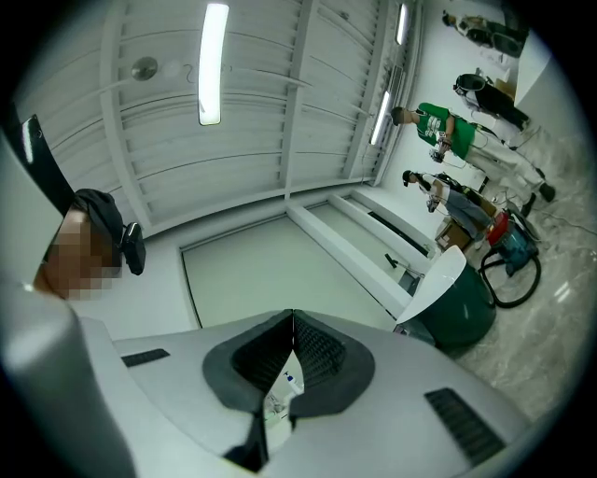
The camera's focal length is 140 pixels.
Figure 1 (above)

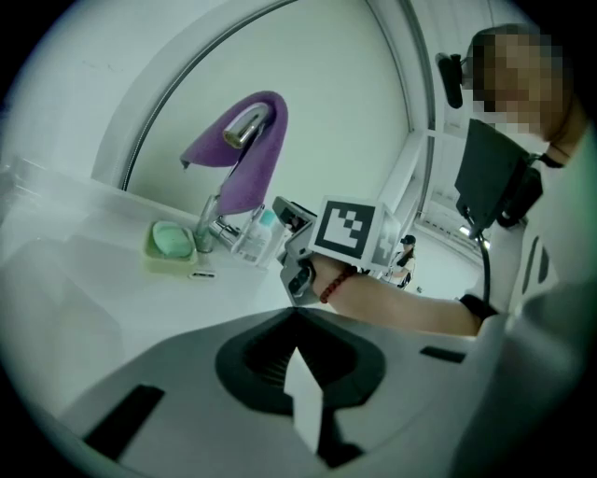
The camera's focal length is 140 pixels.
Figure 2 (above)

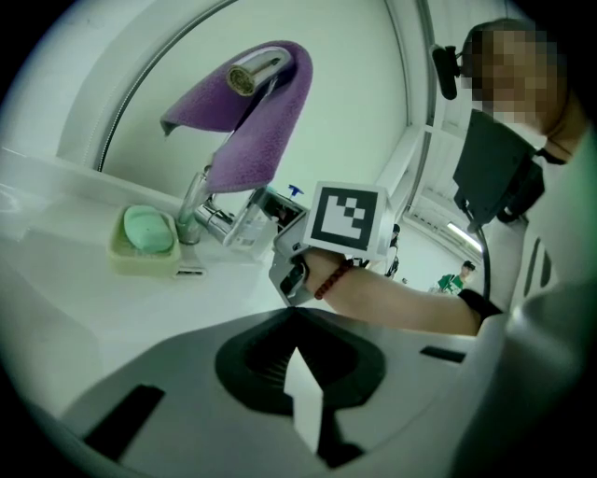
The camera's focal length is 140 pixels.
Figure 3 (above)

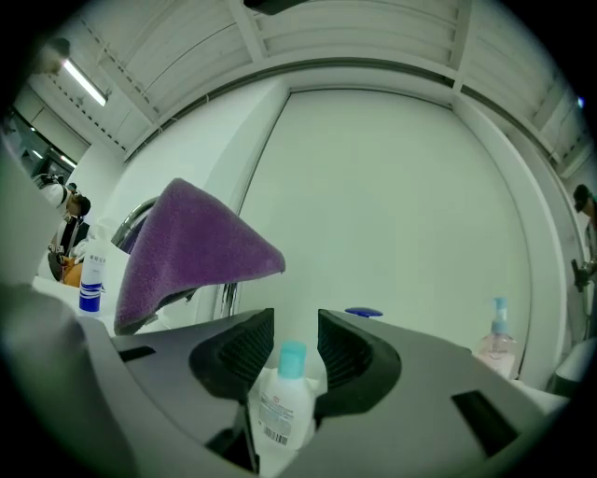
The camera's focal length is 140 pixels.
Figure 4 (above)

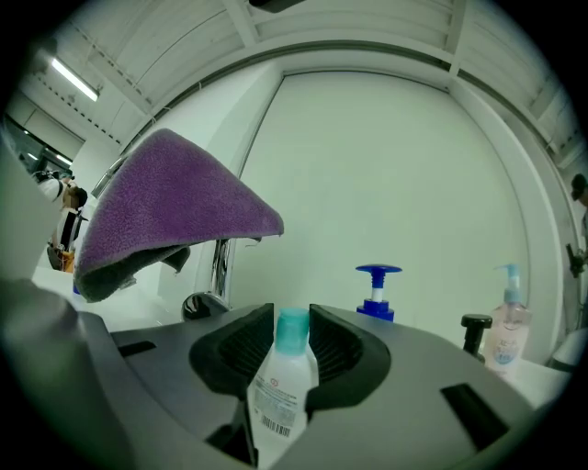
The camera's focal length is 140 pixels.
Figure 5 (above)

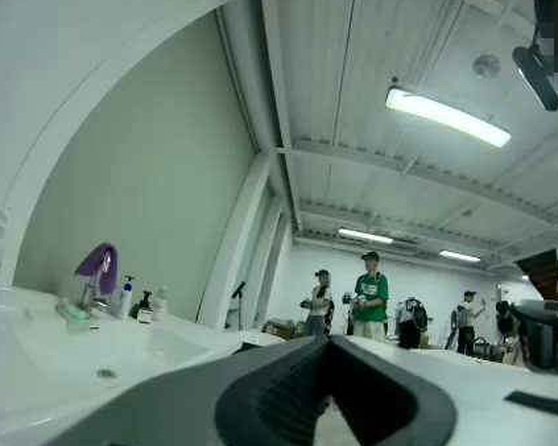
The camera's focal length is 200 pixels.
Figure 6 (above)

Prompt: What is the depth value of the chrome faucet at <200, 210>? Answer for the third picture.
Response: 0.17m

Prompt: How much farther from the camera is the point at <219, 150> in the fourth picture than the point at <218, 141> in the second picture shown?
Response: 0.29m

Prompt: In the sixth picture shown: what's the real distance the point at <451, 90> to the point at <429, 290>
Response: 4.08m

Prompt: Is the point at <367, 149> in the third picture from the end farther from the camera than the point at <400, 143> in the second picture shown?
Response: nope

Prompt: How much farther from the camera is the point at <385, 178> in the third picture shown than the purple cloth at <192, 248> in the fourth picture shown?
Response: 1.12m

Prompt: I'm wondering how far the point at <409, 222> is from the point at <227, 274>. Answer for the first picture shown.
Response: 3.17m

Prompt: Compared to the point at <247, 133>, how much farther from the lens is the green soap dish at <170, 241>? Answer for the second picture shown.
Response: 0.06m

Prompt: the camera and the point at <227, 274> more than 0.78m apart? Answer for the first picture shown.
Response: yep

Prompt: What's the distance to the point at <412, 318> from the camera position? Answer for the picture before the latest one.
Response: 0.28m

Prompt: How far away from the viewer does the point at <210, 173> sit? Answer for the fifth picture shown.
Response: 0.11m

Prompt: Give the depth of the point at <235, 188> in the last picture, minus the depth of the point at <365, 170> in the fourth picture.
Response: 1.65m

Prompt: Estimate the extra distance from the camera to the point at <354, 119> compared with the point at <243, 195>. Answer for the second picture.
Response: 0.49m

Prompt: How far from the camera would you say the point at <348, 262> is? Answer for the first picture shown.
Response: 1.56m

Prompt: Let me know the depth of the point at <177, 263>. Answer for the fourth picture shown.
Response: 0.09m

